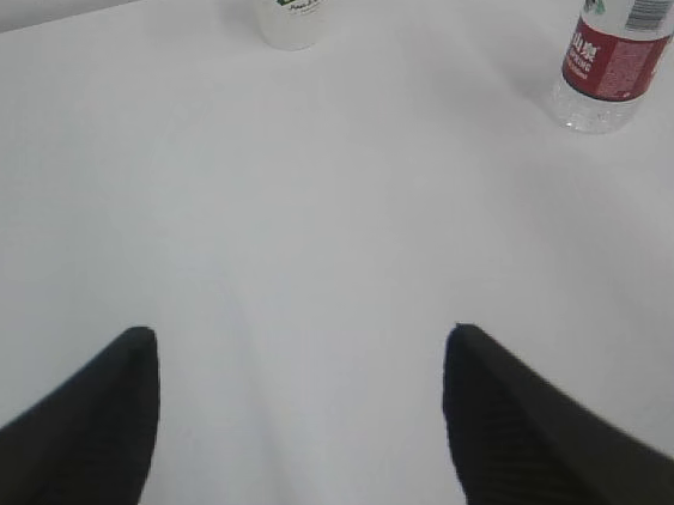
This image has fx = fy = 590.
How far forward is the bottle located at x=619, y=42, measured from the fingertips along where the gripper points? Give it in centimeters. Tell me briefly.
Answer:
About 31.6 centimetres, forward only.
The bottle located at x=619, y=42 — how much sideways and how much up or down to line up? Give it in centimeters. Tell me briefly.
Answer:
It needs 21.7 centimetres right and 3.8 centimetres up.
